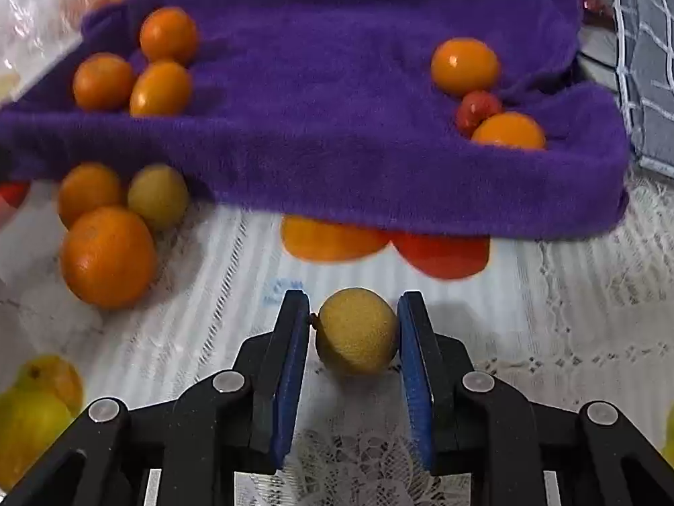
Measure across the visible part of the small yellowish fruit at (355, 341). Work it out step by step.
True size ≈ 2.4 cm
Edge pixels: (355, 287), (355, 375)
Size in the image = 375 − 287 = 88 px
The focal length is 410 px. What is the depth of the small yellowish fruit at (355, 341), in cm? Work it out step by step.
Depth = focal length × true size ÷ size in the image = 410 × 2.4 ÷ 88 = 11.2 cm
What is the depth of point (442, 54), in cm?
20.2
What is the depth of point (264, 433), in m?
0.067
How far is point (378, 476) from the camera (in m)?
0.099
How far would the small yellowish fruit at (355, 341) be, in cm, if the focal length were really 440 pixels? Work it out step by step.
Depth = focal length × true size ÷ size in the image = 440 × 2.4 ÷ 88 = 12.0 cm
